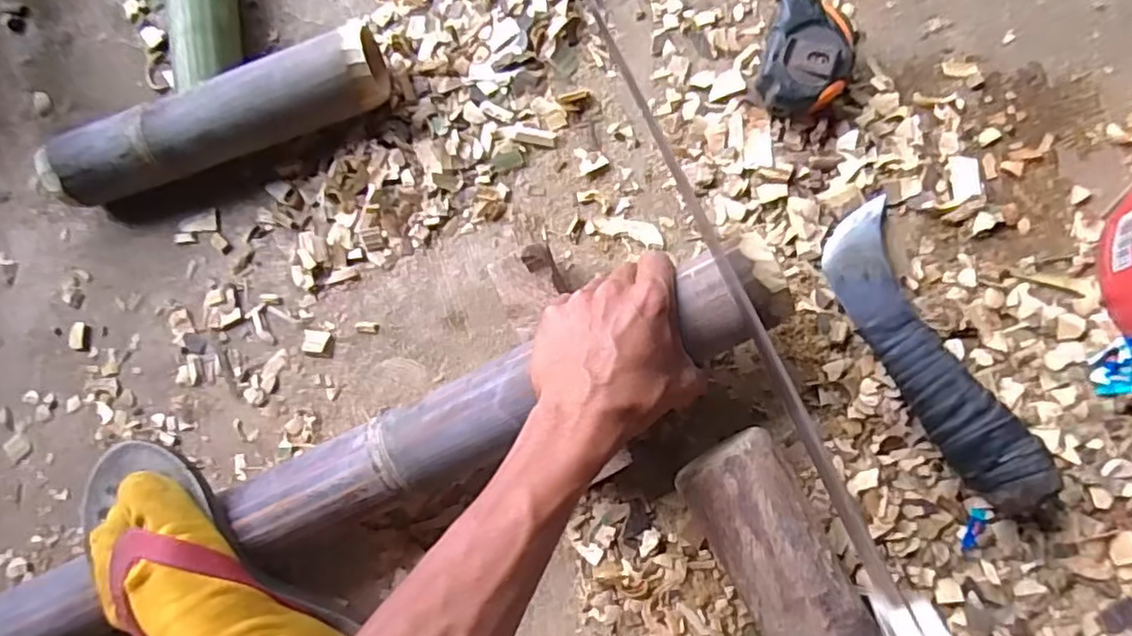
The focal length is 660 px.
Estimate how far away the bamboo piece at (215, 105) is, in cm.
48.8
